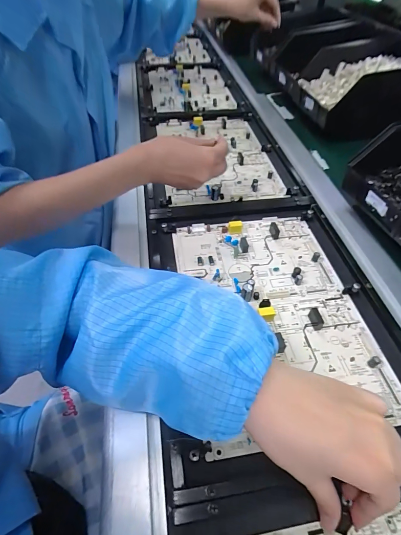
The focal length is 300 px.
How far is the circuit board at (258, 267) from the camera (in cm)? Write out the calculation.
Opposite edges: (177, 269), (326, 256)
Real span ≈ 20.1 cm
Apparent span = √((326 − 177)² + (269 − 256)²) = 150 px
Depth = focal length × real span / apparent span = 300 × 20.1 / 150 = 40.2 cm
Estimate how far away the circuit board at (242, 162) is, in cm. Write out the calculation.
Opposite edges: (164, 189), (287, 189)
Real span ≈ 23.3 cm
Apparent span = 287 − 164 = 123 px
Depth = focal length × real span / apparent span = 300 × 23.3 / 123 = 56.8 cm
